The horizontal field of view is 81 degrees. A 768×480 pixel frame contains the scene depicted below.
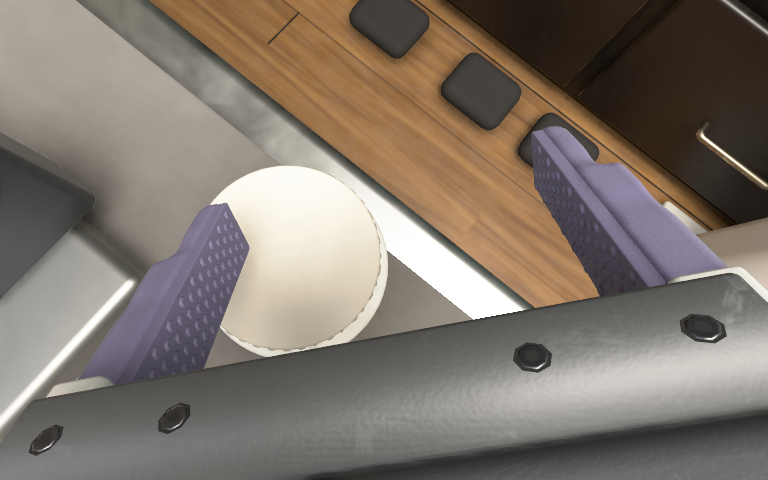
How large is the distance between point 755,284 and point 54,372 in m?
0.311

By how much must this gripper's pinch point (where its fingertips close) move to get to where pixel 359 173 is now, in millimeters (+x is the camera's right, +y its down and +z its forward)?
(-17, -33, 180)

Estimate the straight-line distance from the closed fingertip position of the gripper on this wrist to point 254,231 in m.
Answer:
0.062

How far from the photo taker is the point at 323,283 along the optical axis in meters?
0.184

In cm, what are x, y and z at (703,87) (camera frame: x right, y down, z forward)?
(63.9, -30.5, 90.6)

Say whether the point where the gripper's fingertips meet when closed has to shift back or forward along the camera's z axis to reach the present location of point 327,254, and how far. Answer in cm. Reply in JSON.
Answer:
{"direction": "forward", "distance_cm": 3.4}

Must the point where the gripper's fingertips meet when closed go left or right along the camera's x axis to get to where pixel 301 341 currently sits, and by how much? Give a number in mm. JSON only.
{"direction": "left", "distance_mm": 31}

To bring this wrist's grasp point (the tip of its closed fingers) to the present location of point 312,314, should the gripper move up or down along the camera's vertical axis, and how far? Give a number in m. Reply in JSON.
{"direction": "down", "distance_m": 0.045}

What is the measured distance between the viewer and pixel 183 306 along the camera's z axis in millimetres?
115

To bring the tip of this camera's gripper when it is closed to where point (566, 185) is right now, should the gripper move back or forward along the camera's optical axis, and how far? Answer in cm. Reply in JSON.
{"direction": "back", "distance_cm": 3.7}

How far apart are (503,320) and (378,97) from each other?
116.2 cm

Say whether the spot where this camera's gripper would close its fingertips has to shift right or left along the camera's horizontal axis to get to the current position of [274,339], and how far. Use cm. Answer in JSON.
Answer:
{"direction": "left", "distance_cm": 4.2}

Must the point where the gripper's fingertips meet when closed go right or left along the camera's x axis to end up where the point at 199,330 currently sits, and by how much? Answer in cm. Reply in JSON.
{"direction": "left", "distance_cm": 4.8}

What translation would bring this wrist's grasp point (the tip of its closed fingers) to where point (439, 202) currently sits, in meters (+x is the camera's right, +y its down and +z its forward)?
(0.140, -0.078, 0.978)

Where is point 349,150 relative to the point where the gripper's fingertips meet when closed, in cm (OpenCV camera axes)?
(-8.5, -20.8, 97.8)

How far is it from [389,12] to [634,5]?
555mm

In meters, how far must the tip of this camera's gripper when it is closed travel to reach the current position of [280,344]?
0.074

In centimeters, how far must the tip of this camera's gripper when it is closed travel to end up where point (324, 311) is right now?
5.8

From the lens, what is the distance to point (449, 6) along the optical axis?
1230 millimetres

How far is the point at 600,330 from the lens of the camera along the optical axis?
0.059m
